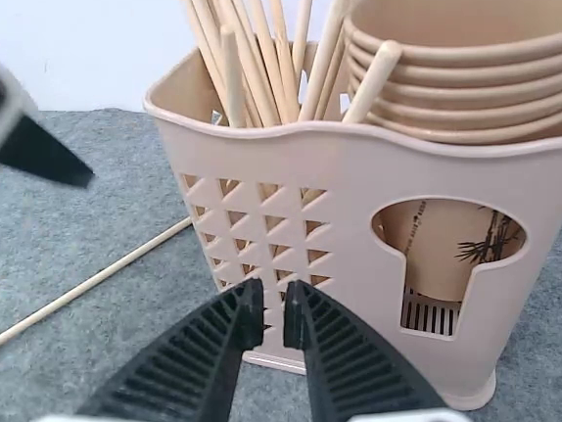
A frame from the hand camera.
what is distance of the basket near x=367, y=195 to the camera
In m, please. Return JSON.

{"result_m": 0.147}

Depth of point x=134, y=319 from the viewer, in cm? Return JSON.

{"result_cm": 28.6}

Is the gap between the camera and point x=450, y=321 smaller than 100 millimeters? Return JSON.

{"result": false}

